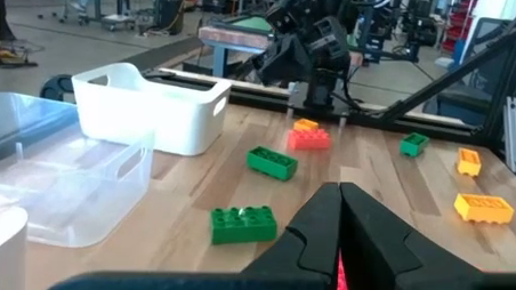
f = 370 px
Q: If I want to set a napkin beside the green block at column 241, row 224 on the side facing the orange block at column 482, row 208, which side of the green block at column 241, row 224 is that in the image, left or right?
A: Right
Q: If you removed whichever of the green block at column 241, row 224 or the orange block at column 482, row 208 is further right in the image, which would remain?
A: The green block
